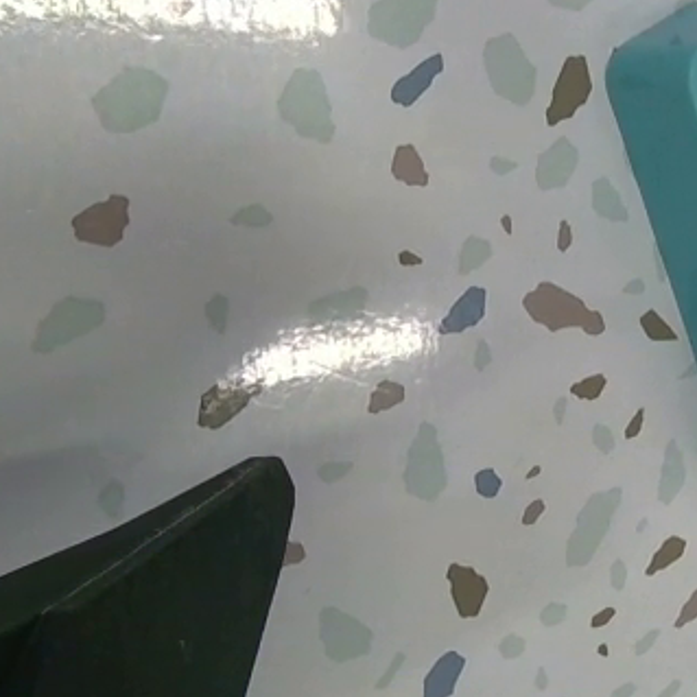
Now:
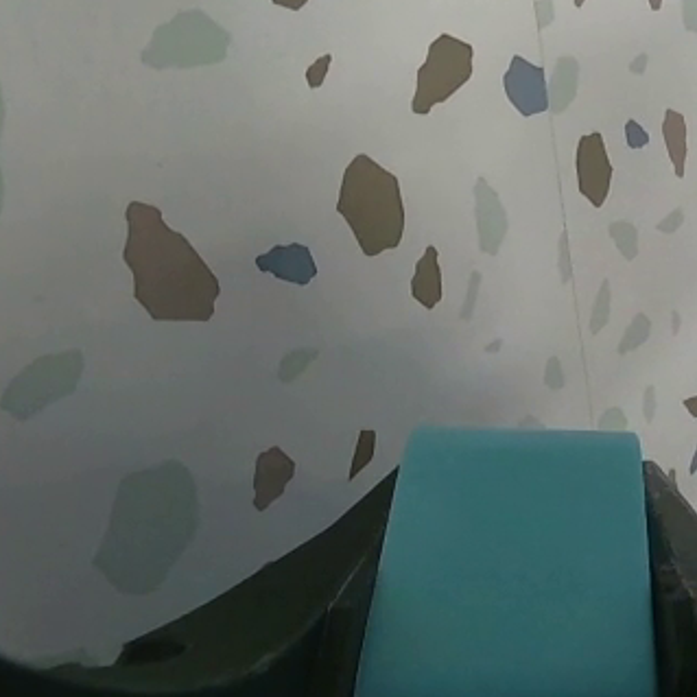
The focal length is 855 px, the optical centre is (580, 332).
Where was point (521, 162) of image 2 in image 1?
out of view
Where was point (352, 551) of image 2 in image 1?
on the gripper
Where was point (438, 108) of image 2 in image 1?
out of view
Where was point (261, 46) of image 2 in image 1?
out of view
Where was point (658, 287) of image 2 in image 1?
out of view
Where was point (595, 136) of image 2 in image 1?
out of view
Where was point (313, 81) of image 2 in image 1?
out of view
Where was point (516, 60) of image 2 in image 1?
out of view
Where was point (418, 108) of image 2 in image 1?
out of view
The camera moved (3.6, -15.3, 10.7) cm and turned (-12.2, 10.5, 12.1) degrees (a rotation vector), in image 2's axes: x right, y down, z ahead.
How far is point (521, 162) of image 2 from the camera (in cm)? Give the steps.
Same point in image 1: out of view, so can't triangulate
Estimated depth ≈ 19.0 cm
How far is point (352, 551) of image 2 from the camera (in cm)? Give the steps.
Same point in image 1: it moves with the camera, so can't triangulate
Estimated depth ≈ 9.9 cm
